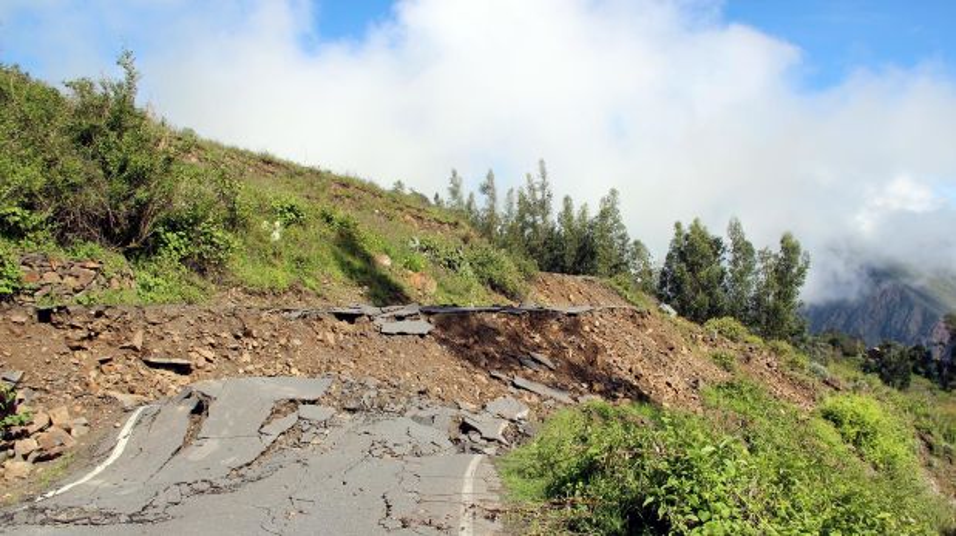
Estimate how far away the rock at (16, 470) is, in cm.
768.4
